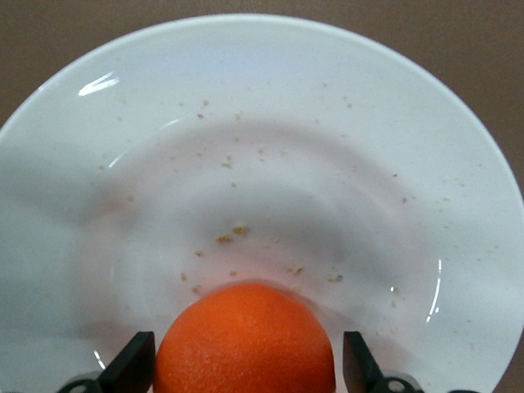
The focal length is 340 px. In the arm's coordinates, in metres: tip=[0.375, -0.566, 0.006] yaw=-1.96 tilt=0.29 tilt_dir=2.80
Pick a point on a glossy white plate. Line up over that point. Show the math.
Glossy white plate: at (251, 131)
Where the gripper would land: (250, 328)
Offset right in the picture ≈ 0.005 m
Offset up in the picture ≈ 0.099 m
Picture right, in the arm's axes = (cos(yaw), sin(yaw)) = (cos(-1.96), sin(-1.96)) = (-0.379, -0.925)
Picture up, in the arm's axes = (-sin(yaw), cos(yaw)) = (0.925, -0.379)
Move = offset right × picture right + offset up × picture up = 0.005 × (-0.379, -0.925) + 0.099 × (0.925, -0.379) = (0.090, -0.042) m
New position = tip + move = (0.375, -0.566) + (0.090, -0.042) = (0.465, -0.608) m
Distance to move = √(0.090² + (-0.042)²) = 0.099 m
Lined up already (within 0.02 m)? 0.099 ≥ 0.02, so no
